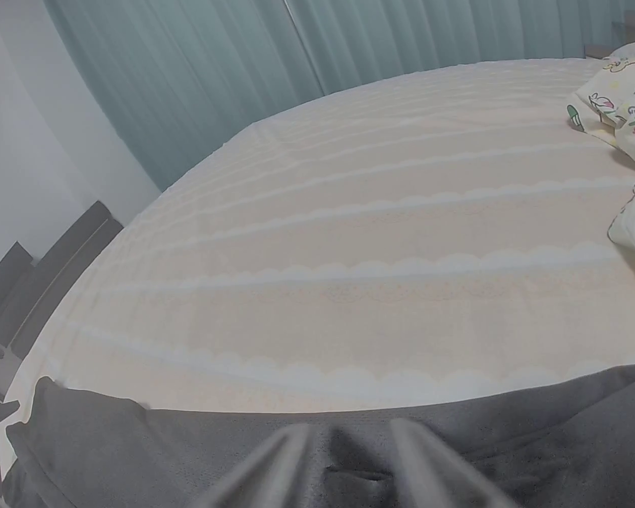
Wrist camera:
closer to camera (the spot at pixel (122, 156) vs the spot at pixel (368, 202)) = spot at pixel (368, 202)
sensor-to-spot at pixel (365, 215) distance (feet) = 0.7
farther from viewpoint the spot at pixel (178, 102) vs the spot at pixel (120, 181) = spot at pixel (120, 181)
